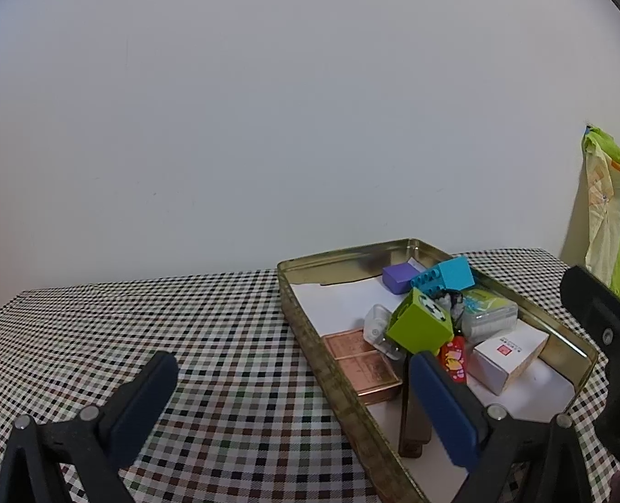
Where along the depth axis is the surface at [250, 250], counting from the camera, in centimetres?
45.3 centimetres
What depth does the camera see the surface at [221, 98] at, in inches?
14.5 inches
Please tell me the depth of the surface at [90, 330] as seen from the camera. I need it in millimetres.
317 millimetres
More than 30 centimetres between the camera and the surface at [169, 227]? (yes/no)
yes
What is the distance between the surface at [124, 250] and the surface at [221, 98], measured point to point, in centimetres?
31.9 centimetres
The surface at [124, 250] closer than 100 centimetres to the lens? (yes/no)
yes
